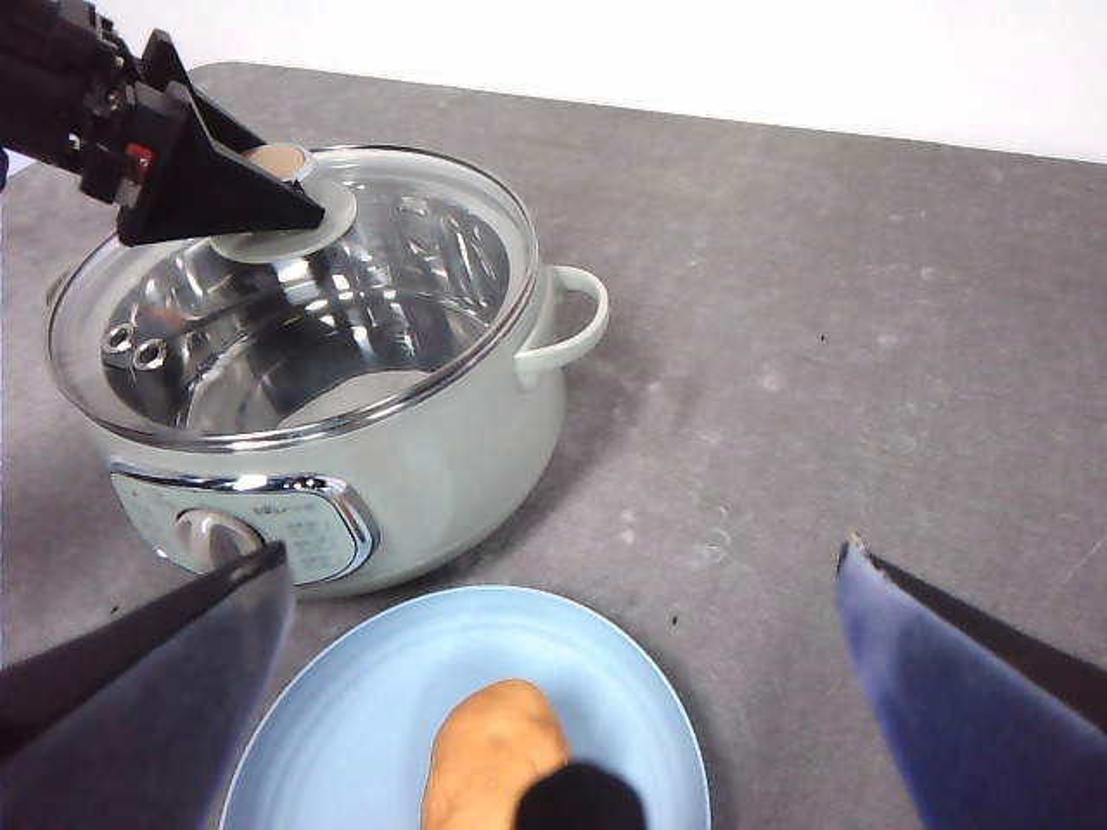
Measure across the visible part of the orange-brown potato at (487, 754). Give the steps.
True span ≈ 5.3 cm
Edge pixels: (433, 754), (568, 754)
Span in the image = 568 − 433 = 135 px
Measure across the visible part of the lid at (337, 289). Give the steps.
True span ≈ 22.8 cm
Edge pixels: (73, 401), (522, 211)
Span in the image = √((522 − 73)² + (401 − 211)²) = 488 px
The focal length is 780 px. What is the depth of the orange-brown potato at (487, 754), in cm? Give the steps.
Depth = focal length × true span ÷ span in the image = 780 × 5.3 ÷ 135 = 30.6 cm
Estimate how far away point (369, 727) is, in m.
0.363
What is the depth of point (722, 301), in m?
0.562
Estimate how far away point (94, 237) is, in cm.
68.4
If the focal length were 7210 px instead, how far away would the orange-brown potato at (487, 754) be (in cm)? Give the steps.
Depth = focal length × true span ÷ span in the image = 7210 × 5.3 ÷ 135 = 283.1 cm
